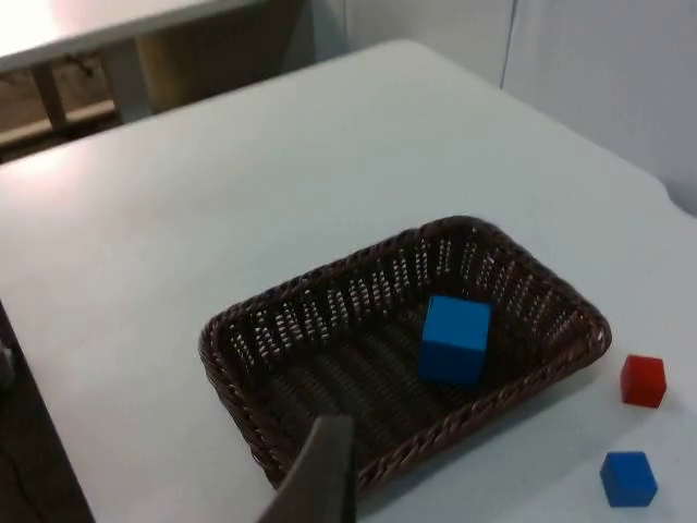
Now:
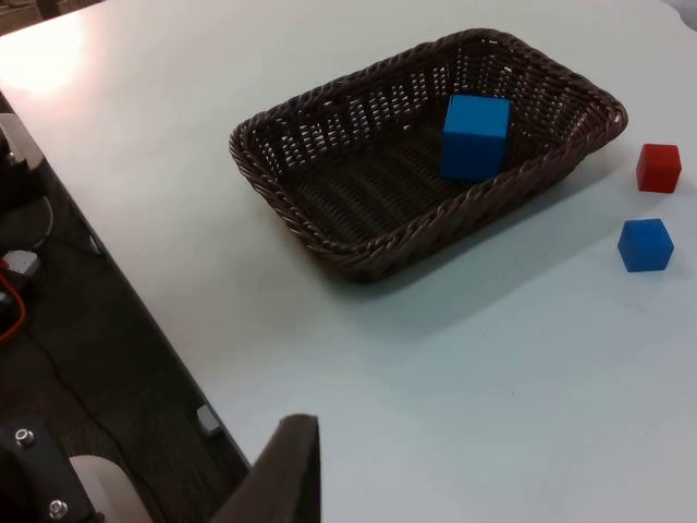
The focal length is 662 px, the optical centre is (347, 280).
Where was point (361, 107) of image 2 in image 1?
[339, 294]
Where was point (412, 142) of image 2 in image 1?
[392, 329]
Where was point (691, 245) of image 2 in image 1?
[676, 476]
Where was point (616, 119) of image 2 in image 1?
[600, 336]
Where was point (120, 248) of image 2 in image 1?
[75, 446]
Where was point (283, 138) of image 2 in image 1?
[257, 330]
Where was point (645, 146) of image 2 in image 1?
[629, 357]
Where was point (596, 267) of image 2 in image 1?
[578, 498]
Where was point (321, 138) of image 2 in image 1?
[297, 327]
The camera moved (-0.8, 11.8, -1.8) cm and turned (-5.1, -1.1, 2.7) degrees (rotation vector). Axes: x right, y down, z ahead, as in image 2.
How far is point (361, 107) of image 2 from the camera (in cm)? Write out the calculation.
Match in image 1: (339, 294)
Lens distortion: small
Without the rotation = (339, 294) rotated by (5.1, 1.1, -2.7) degrees = (351, 235)
Disparity in y = 235 - 107 = 128 px
Pixels from centre = 235 - 280 = -45 px
Depth = (focal length · move down - pixels from centre · move ahead) / disparity = (662 · 11.8 - (-45) · (-1.8)) / 128 = (7811.6 - 81) / 128 = 7730.6 / 128 = 60.4 cm
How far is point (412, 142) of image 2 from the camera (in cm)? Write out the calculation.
Match in image 1: (392, 329)
Lens distortion: small
Without the rotation = (392, 329) rotated by (5.1, 1.1, -2.7) degrees = (406, 268)
Disparity in y = 268 - 142 = 126 px
Pixels from centre = 268 - 280 = -12 px
Depth = (focal length · move down - pixels from centre · move ahead) / disparity = (662 · 11.8 - (-12) · (-1.8)) / 126 = (7811.6 - 21.6) / 126 = 7790 / 126 = 61.8 cm
